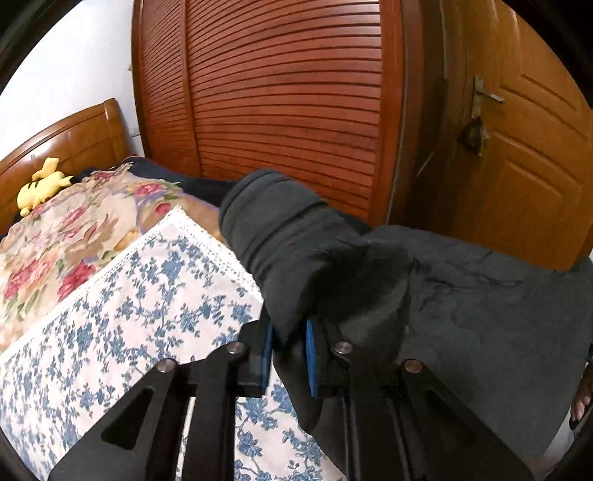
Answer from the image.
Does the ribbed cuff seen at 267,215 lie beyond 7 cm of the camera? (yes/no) yes
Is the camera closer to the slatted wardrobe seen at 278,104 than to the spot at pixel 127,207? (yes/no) yes
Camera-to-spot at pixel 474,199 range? ~65.9 cm
